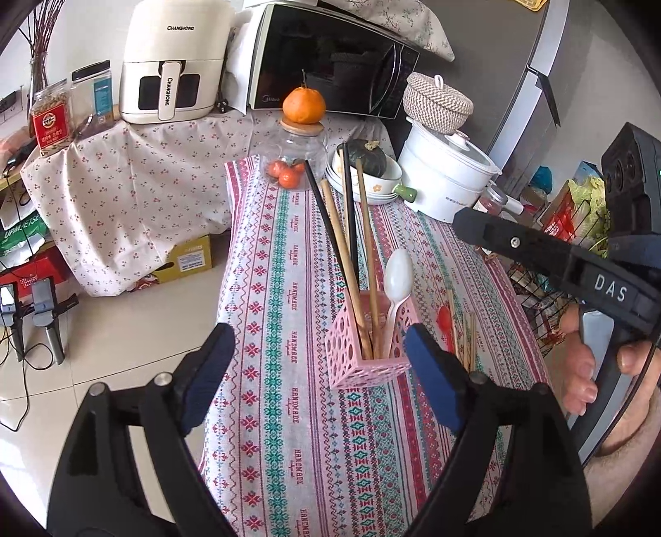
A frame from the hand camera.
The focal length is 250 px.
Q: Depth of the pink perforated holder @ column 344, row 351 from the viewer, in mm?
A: Approximately 221 mm.
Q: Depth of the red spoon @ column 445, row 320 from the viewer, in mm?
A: Approximately 360 mm.
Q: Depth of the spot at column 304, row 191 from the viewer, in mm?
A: Approximately 489 mm.
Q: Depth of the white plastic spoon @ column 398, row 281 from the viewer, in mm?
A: Approximately 231 mm.
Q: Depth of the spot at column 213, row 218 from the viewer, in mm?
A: Approximately 627 mm.
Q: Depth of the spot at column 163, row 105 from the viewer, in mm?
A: Approximately 330 mm.
